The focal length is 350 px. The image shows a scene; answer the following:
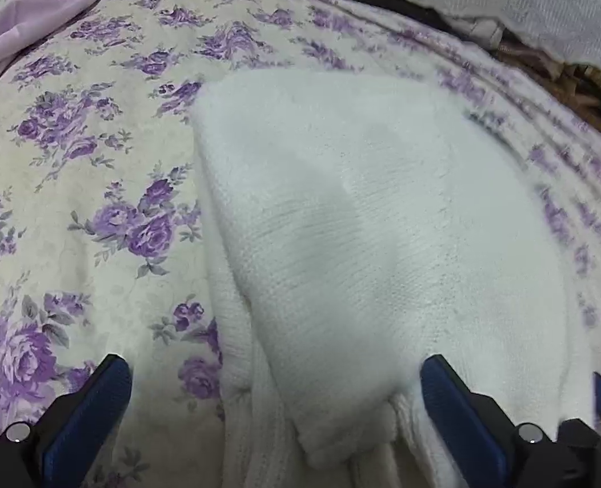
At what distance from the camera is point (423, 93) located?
0.562ft

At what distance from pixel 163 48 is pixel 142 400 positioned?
273 mm

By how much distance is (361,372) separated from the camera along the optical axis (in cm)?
9.0

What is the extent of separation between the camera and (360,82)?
0.543 ft

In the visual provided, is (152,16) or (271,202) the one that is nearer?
(271,202)

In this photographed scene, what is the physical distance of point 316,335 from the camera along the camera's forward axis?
0.09m

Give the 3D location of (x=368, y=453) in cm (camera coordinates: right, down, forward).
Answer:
(2.2, 6.5, 9.4)

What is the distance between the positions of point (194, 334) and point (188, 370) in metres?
0.01

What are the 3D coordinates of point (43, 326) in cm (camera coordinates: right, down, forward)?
(-9.3, 2.9, 10.1)

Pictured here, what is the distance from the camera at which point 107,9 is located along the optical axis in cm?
29.5

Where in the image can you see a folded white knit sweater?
(370, 252)

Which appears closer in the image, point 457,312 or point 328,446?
point 328,446

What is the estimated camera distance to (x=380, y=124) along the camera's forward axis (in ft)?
0.49

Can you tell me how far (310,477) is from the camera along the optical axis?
0.290 feet

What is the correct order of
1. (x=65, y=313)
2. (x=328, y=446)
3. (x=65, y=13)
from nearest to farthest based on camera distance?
(x=328, y=446)
(x=65, y=313)
(x=65, y=13)

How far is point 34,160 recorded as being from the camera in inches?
5.95

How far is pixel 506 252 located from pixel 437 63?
0.33 meters

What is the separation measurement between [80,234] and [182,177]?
5.5 centimetres
